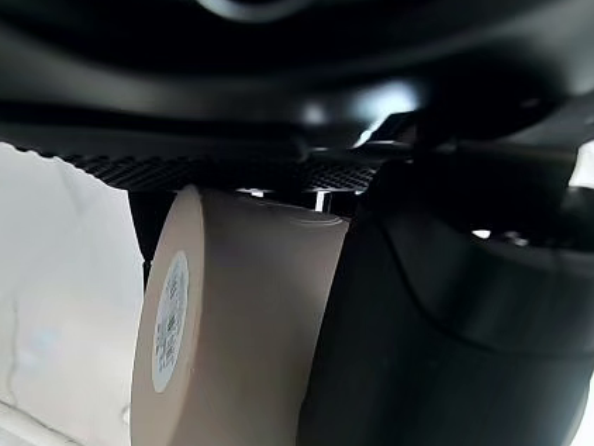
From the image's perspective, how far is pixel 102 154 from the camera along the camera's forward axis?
62 millimetres

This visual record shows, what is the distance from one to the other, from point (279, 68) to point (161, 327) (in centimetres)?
6.1

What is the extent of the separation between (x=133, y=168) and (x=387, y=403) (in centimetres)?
6.2

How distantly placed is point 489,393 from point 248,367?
0.039m

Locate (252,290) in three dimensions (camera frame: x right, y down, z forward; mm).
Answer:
(-8, 13, 79)

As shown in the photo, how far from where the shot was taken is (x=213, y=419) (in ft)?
0.240

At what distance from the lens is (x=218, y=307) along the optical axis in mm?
76

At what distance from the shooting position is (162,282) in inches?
3.69

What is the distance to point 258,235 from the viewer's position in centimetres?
8.4

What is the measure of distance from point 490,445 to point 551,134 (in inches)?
1.69

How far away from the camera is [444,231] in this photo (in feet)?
0.186

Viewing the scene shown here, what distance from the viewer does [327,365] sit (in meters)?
0.071

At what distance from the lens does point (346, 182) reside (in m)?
0.095

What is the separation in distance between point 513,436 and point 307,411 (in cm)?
3.2

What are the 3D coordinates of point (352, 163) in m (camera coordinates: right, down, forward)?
(0.009, -0.010, 0.078)

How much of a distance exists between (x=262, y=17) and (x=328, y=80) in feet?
0.034

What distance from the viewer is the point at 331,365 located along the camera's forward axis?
0.069m

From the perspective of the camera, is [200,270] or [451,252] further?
[200,270]

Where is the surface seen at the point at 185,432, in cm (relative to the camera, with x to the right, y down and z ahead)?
(-2.0, 3.8, 7.2)

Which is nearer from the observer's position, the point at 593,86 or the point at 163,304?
the point at 593,86
